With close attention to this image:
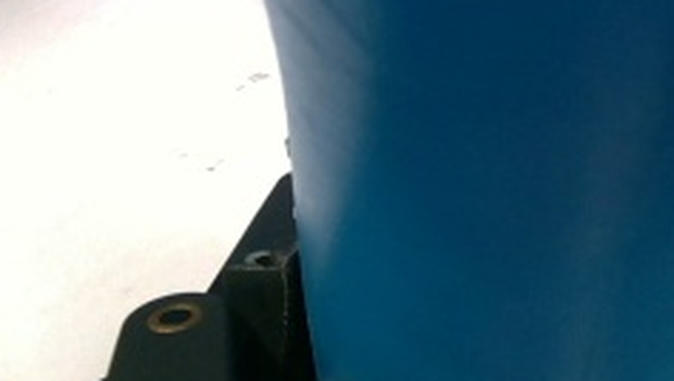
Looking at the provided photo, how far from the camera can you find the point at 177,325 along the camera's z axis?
0.075 m

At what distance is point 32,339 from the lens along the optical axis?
18.6cm

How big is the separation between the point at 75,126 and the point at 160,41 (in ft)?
0.222

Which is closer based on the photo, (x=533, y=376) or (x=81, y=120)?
(x=533, y=376)

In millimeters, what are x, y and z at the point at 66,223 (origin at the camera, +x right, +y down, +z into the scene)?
(-89, 11, 221)

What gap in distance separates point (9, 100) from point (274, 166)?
0.132 meters

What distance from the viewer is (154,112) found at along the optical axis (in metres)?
0.265

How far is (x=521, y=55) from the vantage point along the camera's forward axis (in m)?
0.042

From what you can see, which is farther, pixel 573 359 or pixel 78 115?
pixel 78 115

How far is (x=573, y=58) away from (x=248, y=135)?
0.210m

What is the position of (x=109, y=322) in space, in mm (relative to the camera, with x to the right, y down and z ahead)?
(-64, 37, 187)

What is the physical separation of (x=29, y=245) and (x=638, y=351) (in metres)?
0.203

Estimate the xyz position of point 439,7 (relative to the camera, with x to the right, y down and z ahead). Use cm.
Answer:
(0.7, -1.3, 4.3)

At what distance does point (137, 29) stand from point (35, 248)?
14.6 centimetres

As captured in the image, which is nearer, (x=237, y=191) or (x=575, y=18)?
(x=575, y=18)

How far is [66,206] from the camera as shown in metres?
0.227

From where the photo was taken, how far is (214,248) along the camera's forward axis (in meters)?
0.202

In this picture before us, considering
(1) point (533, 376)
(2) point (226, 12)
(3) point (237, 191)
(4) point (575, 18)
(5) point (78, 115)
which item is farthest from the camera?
(2) point (226, 12)

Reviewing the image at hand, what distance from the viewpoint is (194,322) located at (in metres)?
0.074

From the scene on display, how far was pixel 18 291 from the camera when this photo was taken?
201 mm

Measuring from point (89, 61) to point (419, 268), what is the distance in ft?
0.922

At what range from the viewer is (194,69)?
286 millimetres

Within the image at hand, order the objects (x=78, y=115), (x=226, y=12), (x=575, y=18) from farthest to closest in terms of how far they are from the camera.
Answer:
1. (x=226, y=12)
2. (x=78, y=115)
3. (x=575, y=18)
